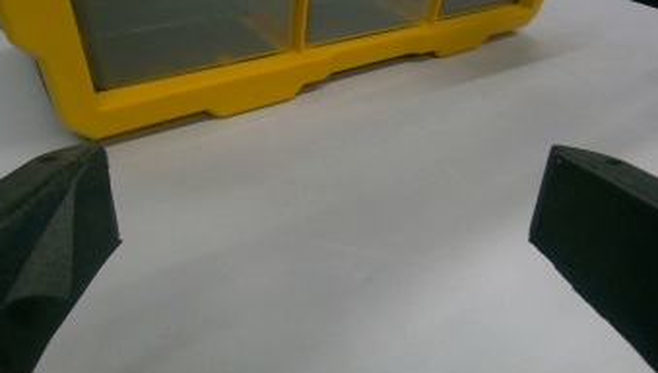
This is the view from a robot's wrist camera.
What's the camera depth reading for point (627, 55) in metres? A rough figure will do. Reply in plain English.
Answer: Roughly 0.39 m from the viewpoint.
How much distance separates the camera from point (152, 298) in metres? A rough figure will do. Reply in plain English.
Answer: Maybe 0.15 m.
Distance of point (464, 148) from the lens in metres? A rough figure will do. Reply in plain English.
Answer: 0.25 m.
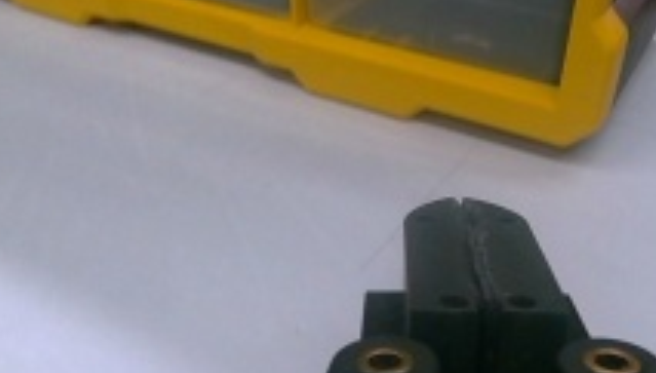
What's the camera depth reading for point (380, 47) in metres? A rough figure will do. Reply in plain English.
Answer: Roughly 0.28 m from the viewpoint.
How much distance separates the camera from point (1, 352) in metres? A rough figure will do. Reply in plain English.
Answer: Maybe 0.19 m.
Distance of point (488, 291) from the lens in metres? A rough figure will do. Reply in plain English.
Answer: 0.08 m.
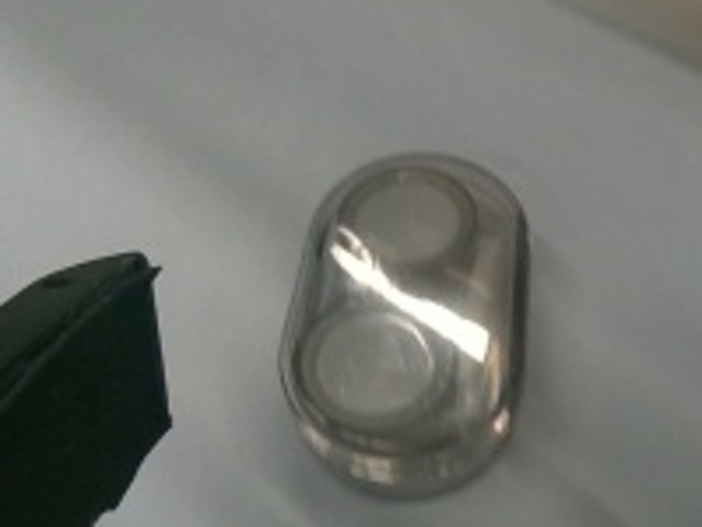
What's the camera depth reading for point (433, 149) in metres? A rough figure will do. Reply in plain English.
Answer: Roughly 0.17 m from the viewpoint.
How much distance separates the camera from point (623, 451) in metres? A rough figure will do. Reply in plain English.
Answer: Maybe 0.13 m.
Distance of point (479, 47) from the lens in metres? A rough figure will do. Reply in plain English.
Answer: 0.19 m.
